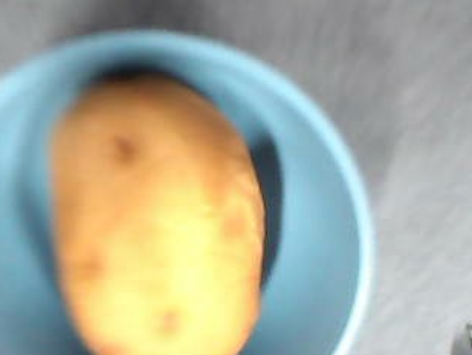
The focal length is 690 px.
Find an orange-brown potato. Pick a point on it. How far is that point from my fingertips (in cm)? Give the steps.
Where the fingertips would meet: at (223, 349), depth: about 13.4 cm
Orange-brown potato: at (158, 236), depth: about 18.0 cm
Forward = object depth - fingertip depth = 18.0 - 13.4 = 4.6 cm
Right of the fingertips: about -1.7 cm
Down from the fingertips: about -2.1 cm
Straight-line distance = sqrt(forward^2 + right^2 + down^2) = sqrt(4.6^2 + (-1.7)^2 + (-2.1)^2) = 5.3 cm
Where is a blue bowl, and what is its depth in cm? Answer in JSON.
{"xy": [320, 309], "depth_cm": 20.8}
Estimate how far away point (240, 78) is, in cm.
18.7
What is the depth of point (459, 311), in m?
0.259
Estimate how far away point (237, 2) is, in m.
0.223
